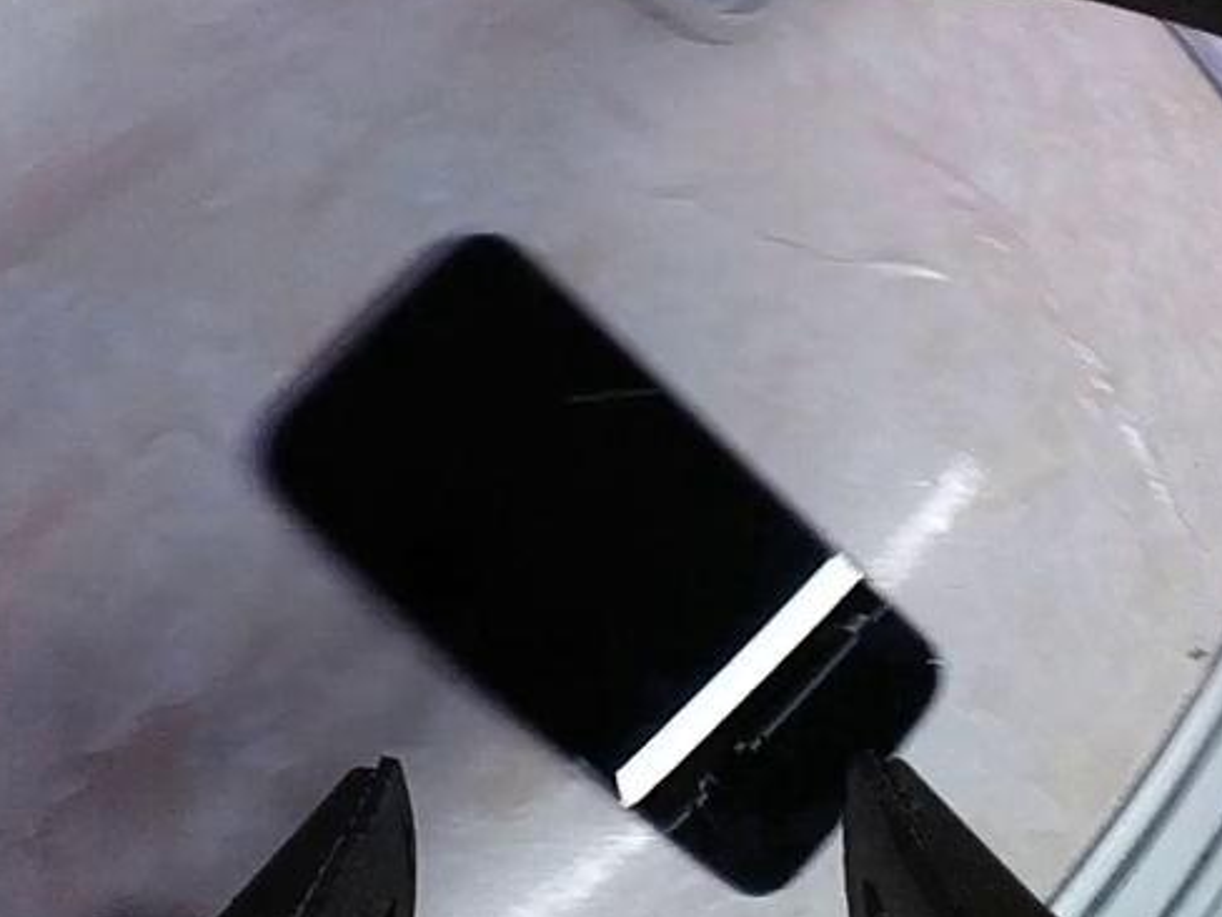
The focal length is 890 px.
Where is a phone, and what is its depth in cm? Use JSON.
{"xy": [489, 457], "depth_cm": 18.0}
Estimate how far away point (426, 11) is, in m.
0.198
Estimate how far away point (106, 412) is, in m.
0.165
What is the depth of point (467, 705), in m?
0.169
